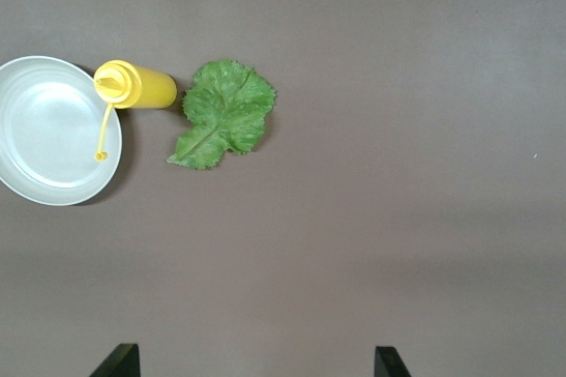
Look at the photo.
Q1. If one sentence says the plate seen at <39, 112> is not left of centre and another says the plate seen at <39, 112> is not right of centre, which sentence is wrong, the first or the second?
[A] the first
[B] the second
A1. [A] the first

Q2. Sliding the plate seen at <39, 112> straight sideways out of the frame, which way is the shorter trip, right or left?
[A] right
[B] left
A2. [B] left

